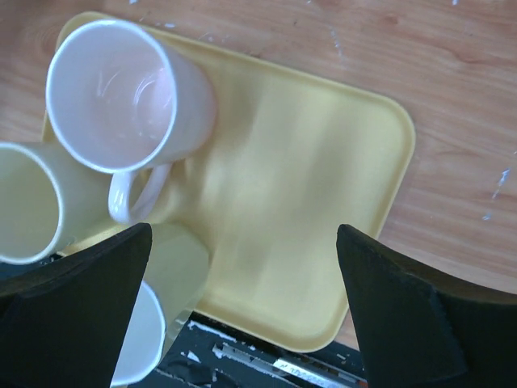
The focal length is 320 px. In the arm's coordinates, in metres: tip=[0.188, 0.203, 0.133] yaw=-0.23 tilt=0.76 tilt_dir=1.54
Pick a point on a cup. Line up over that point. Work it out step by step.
Cup: pixel (44, 209)
Going straight down, the gripper lands at: (274, 198)
Gap right in the image ~ -0.187 m
Gap up in the image ~ -0.009 m
Image right, in the arm's axes = (cos(yaw), sin(yaw)) = (cos(-0.23), sin(-0.23)) = (0.974, -0.228)
Image up, in the arm's axes = (-sin(yaw), cos(yaw)) = (0.228, 0.974)
Move = gap right * image right + gap up * image up = -0.187 * (0.974, -0.228) + (-0.009) * (0.228, 0.974) = (-0.184, 0.034) m
Goal = tip + move = (0.188, 0.203) + (-0.184, 0.034) = (0.004, 0.237) m
Length of the move = sqrt((-0.184)**2 + 0.034**2) = 0.187 m
Lined up already (within 0.02 m)? 0.187 >= 0.02, so no
